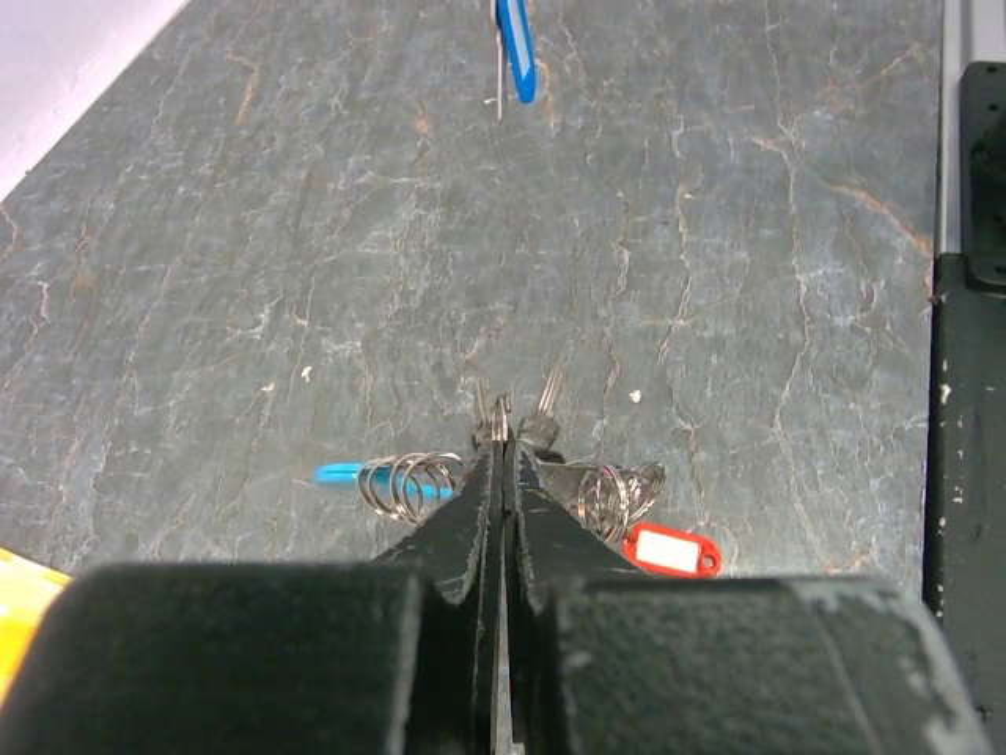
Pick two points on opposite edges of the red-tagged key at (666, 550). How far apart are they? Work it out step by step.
True span ≈ 4.7 cm
Edge pixels: (623, 541), (721, 563)
Span in pixels = √((721 - 623)² + (563 - 541)²) = 100 px
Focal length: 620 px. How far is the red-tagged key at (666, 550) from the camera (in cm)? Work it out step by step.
Distance from the camera = focal length × true span / span in pixels = 620 × 4.7 / 100 = 29.1 cm
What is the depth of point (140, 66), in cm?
58.6
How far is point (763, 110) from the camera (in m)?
0.445
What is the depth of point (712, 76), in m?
0.471
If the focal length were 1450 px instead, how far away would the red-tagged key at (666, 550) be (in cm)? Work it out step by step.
Distance from the camera = focal length × true span / span in pixels = 1450 × 4.7 / 100 = 68.2 cm
